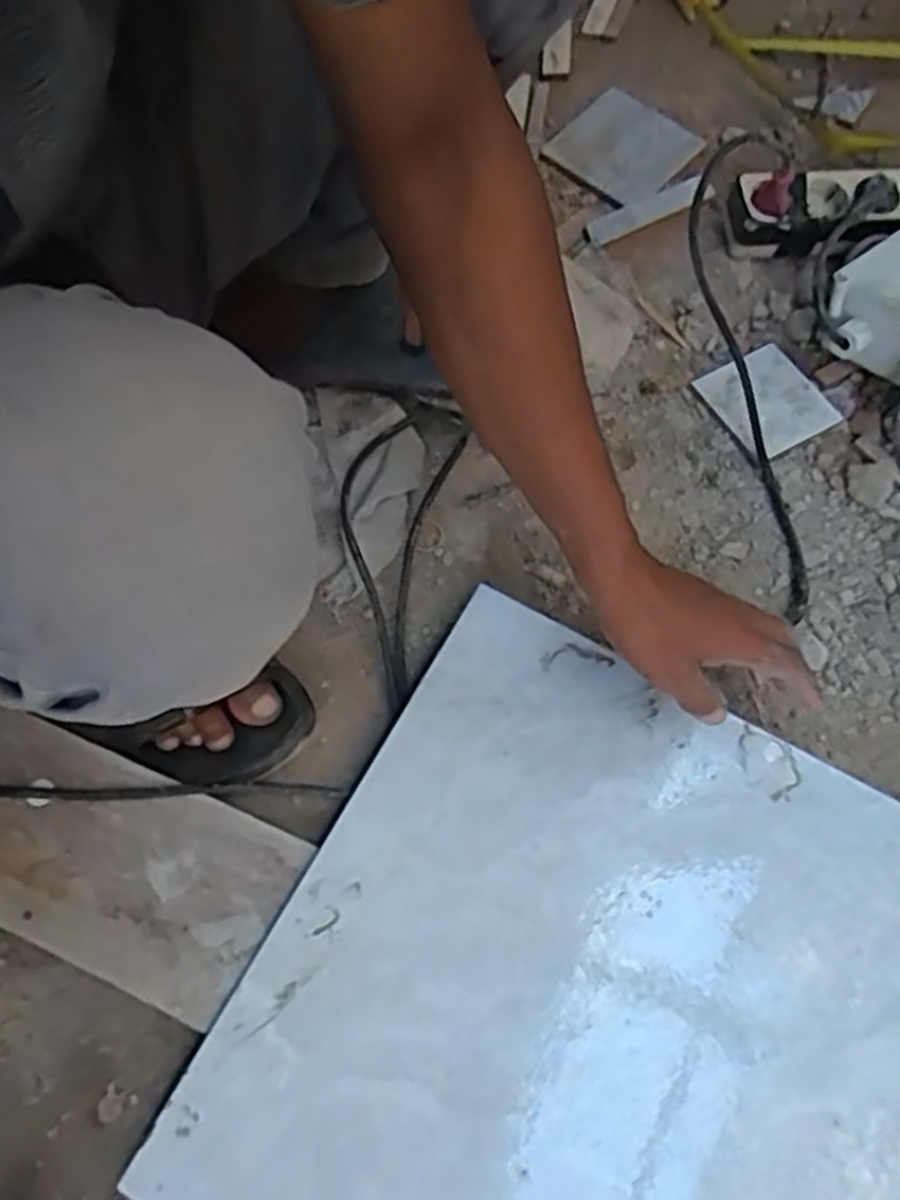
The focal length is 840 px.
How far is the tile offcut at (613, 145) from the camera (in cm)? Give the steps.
Endpoints: (542, 154), (704, 142)
Physical span ≈ 15.3 cm
Span in the image = √((704 − 542)² + (154 − 142)²) = 162 px
Depth = focal length × physical span / span in the image = 840 × 15.3 / 162 = 79.3 cm
